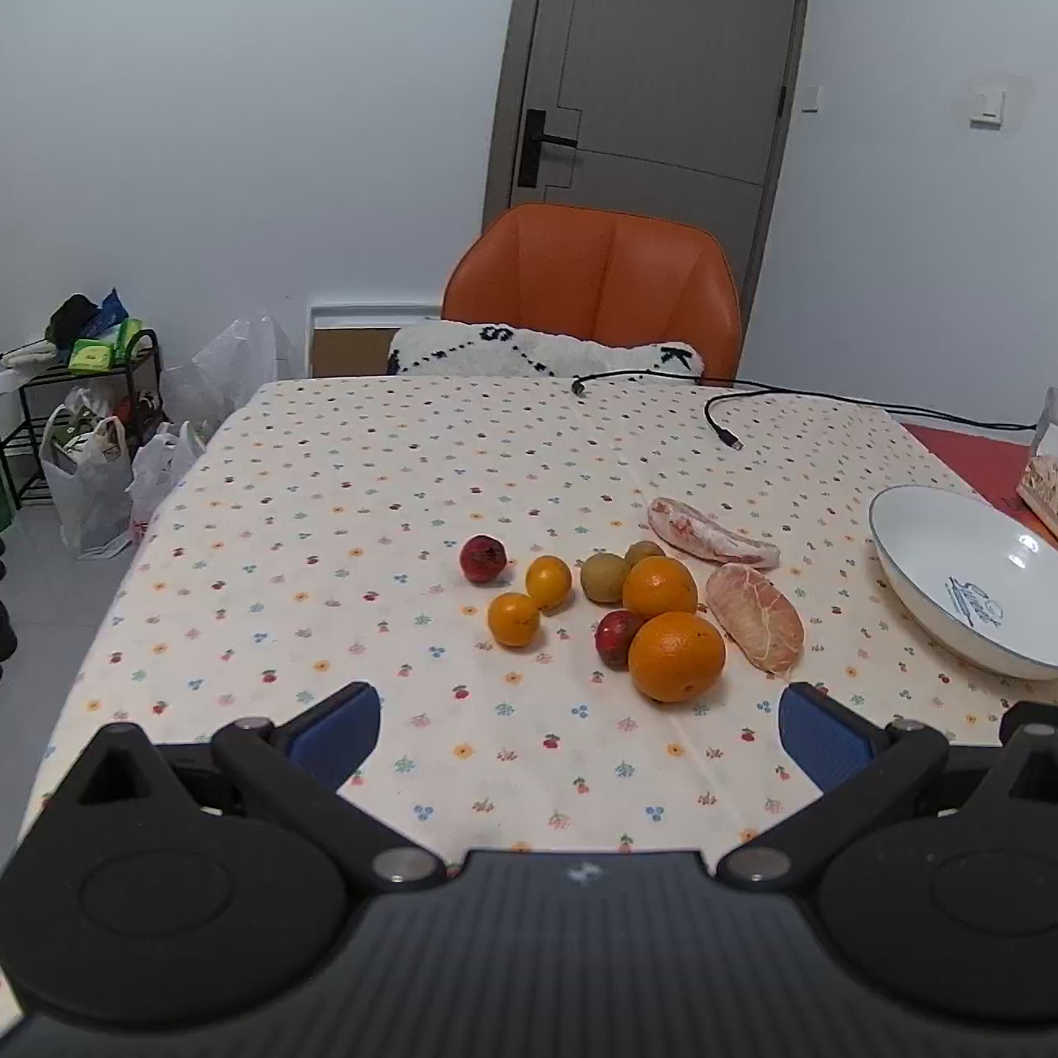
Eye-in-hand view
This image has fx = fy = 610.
<question>Would the horizontal pixel coordinate of the centre be smaller than that of the peeled pomelo segment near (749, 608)?</question>
<answer>yes</answer>
<question>Moving the peeled pomelo segment away from the photo's centre by pulling: which side is the puller on, left or right?</question>
<answer>right</answer>
<question>If I add a logo on one half, which half keeps it off the part of the white plate near (976, 574), left or right?</question>
<answer>left</answer>
